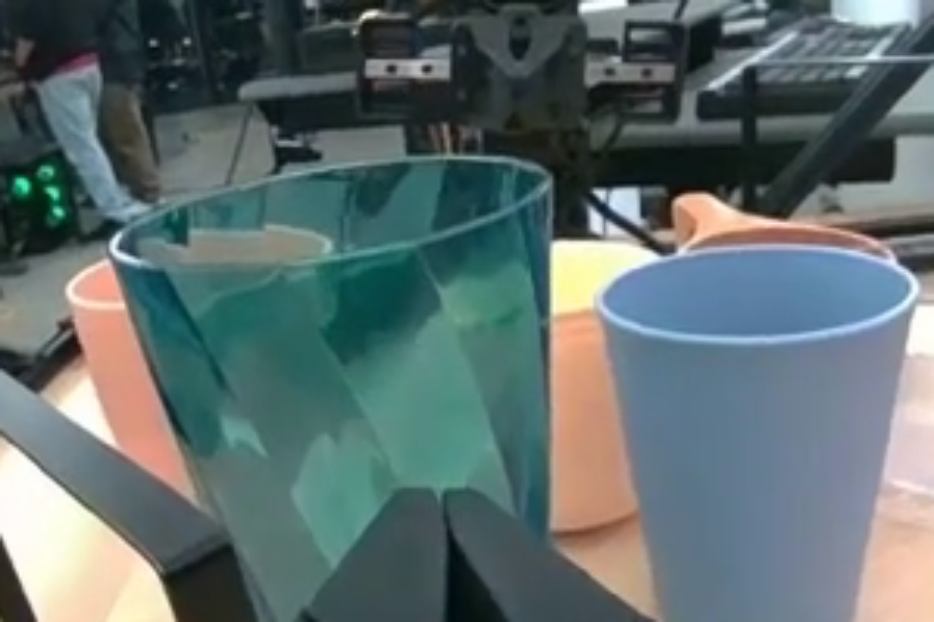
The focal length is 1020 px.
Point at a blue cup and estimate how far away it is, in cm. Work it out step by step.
Pixel: (760, 470)
Opposite edges: (629, 459), (882, 459)
Size in pixels = 882 − 629 = 253 px
Real size ≈ 6.4 cm
Distance from the camera = focal length × real size / size in pixels = 1020 × 6.4 / 253 = 25.8 cm
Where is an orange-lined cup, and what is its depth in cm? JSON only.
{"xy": [595, 501], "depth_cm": 36.0}
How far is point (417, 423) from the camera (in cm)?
18.2
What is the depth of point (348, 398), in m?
0.178
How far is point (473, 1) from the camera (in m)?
0.585
